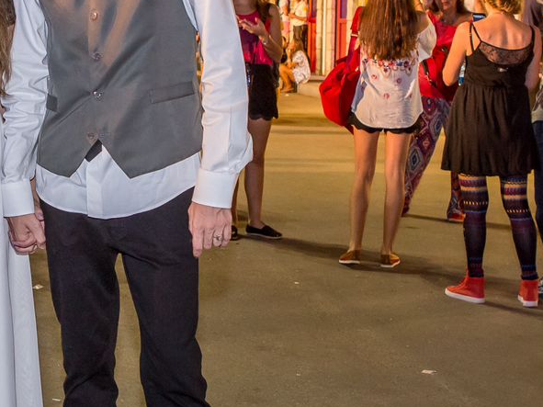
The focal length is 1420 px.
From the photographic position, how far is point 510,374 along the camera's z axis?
6440mm

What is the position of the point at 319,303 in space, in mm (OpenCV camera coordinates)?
(265, 558, 7924)

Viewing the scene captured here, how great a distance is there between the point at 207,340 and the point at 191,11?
11.8ft

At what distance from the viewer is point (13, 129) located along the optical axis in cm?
375

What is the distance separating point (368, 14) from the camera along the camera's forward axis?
894 centimetres

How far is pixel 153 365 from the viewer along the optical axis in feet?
12.2

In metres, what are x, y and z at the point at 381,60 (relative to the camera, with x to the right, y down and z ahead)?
(0.69, -0.90, 8.91)

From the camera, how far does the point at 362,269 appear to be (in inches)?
352

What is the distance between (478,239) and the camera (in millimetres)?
7919

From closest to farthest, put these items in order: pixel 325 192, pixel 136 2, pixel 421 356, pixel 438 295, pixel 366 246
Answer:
1. pixel 136 2
2. pixel 421 356
3. pixel 438 295
4. pixel 366 246
5. pixel 325 192

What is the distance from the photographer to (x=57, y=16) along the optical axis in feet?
11.9

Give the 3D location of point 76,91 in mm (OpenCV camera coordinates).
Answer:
(-499, -287, 3608)

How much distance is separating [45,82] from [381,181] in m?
9.39

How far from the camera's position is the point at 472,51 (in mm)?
8053

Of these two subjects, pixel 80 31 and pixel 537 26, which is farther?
pixel 537 26

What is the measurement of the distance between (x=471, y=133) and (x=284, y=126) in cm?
1143

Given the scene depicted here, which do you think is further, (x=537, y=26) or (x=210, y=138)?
(x=537, y=26)

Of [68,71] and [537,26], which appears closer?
[68,71]

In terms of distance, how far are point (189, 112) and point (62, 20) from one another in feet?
1.33

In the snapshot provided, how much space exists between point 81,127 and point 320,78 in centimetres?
3008

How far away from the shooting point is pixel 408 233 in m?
10.3

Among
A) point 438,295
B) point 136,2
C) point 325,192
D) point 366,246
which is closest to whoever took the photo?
point 136,2

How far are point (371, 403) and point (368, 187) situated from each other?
10.3 feet
